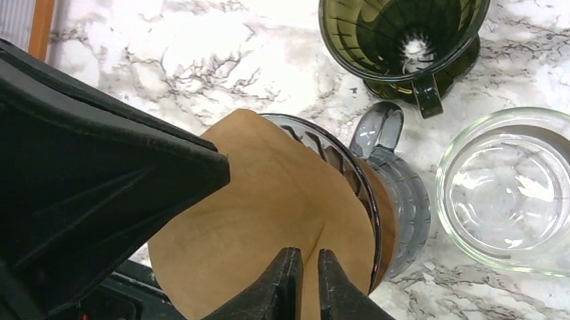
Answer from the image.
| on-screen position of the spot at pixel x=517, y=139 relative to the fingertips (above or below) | Above. |
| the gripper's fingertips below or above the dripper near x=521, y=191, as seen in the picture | Below. |
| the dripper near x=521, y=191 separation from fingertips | 210mm. |
